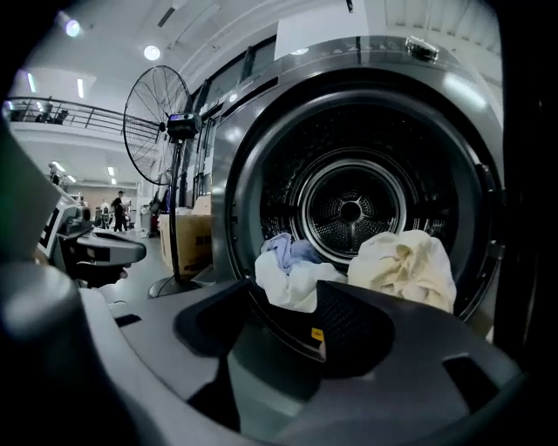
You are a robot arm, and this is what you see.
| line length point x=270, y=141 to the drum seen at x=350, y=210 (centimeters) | 50 |
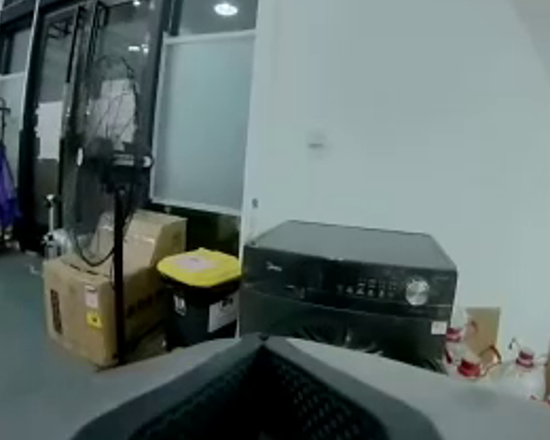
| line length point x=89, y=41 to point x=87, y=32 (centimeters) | 11 |
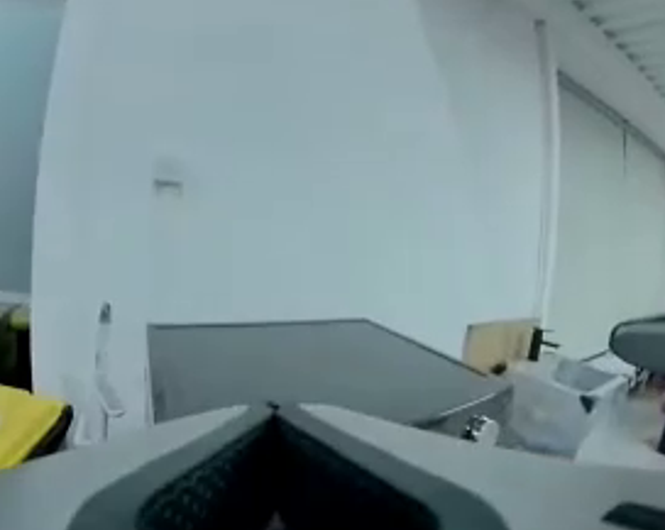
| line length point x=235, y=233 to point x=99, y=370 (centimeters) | 65 |
